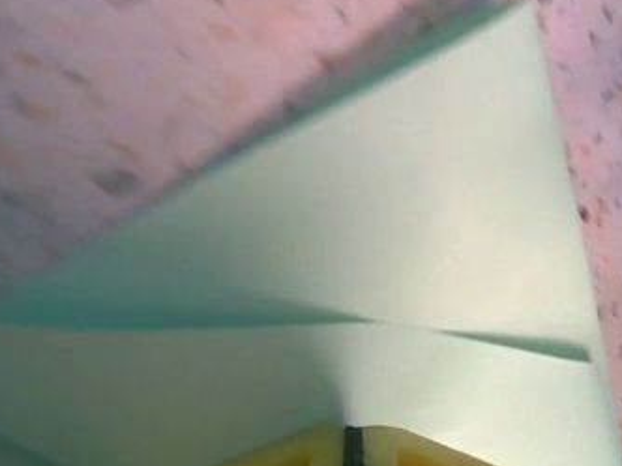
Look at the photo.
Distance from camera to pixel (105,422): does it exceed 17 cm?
no

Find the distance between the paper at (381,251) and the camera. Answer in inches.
3.6 in

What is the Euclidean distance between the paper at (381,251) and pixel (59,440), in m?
0.042 m

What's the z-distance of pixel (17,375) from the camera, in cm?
7.1 cm

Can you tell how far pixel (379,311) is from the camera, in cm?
9.4 cm

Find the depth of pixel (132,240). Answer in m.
0.074 m

